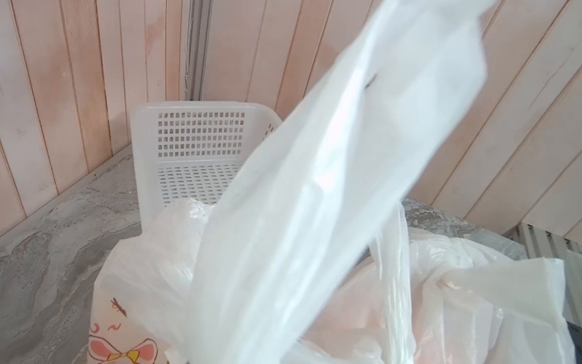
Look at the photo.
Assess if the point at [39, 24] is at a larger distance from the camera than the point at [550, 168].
nope
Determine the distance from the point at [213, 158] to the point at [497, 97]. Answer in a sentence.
The point at [213, 158] and the point at [497, 97] are 19.7 inches apart.
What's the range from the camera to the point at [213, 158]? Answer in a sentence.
The scene depth at the point at [213, 158] is 25.3 inches.
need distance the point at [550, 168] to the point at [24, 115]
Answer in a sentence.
In the real scene, the point at [550, 168] and the point at [24, 115] are separated by 34.0 inches, point to point.
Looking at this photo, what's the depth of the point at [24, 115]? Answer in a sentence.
In camera coordinates, the point at [24, 115] has a depth of 15.9 inches.
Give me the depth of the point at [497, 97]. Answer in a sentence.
Seen from the camera, the point at [497, 97] lies at a depth of 27.0 inches.
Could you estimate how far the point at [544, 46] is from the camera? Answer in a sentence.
The distance between the lens and the point at [544, 46] is 25.1 inches.
